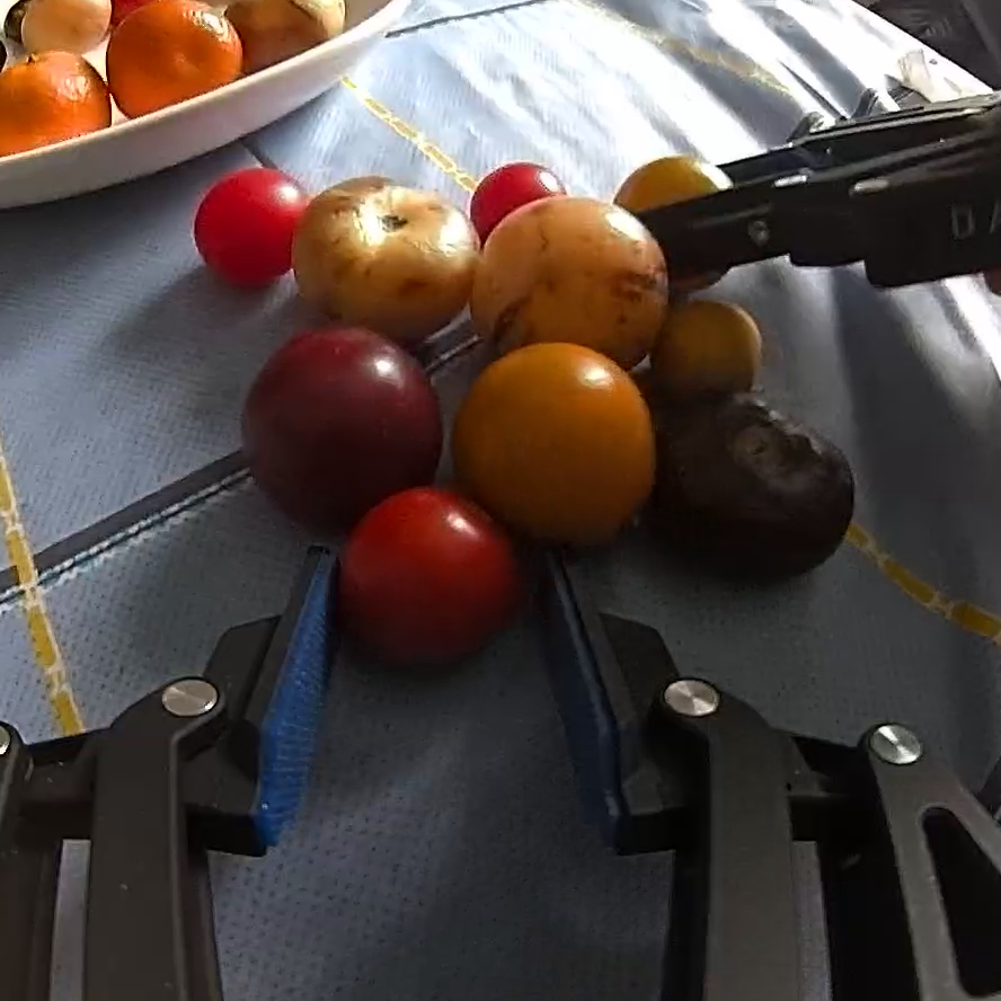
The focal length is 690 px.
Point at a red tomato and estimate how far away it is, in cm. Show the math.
Location: (430, 575)
Opposite edges: (360, 642), (491, 518)
Size in the image = √((491 − 360)² + (642 − 518)²) = 180 px
True size ≈ 3.0 cm
Depth = focal length × true size ÷ size in the image = 690 × 3.0 ÷ 180 = 11.5 cm
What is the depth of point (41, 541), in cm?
13.4
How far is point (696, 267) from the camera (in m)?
0.15
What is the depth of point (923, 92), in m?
0.29
